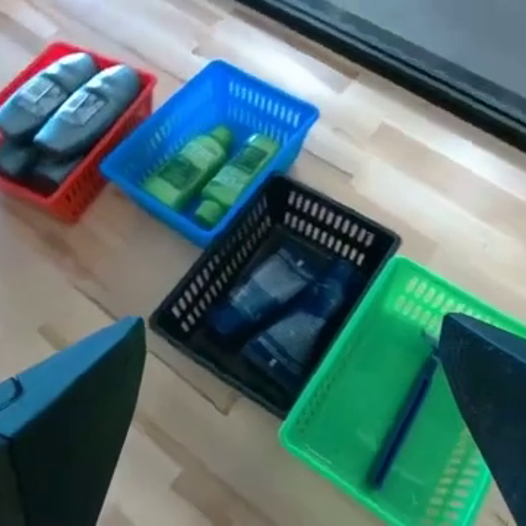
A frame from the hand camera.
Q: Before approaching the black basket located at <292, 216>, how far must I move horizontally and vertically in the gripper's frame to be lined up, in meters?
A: Aligning the claw with the black basket located at <292, 216> in the end effector's frame takes 0.016 m right and 0.048 m down.
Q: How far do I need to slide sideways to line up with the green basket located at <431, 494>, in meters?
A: 0.103 m right to line up with the green basket located at <431, 494>.
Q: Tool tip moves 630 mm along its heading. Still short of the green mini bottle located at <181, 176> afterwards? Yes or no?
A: No.
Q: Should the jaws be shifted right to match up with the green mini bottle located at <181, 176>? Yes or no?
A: No.
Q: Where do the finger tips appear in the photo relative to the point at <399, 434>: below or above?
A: The finger tips appear above the point at <399, 434> in the photo.
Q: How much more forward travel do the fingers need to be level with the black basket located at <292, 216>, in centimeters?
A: About 28.5 cm.
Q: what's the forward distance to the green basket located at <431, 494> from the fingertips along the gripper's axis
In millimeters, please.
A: That'd be 143 mm.
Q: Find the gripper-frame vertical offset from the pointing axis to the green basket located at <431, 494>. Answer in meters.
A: The TCP, moving up or down in the gripper's own frame to center on the green basket located at <431, 494>, needs to go 0.198 m down.
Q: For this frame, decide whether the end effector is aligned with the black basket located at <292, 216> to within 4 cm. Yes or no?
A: No.
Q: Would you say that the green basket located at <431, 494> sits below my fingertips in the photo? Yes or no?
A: Yes.
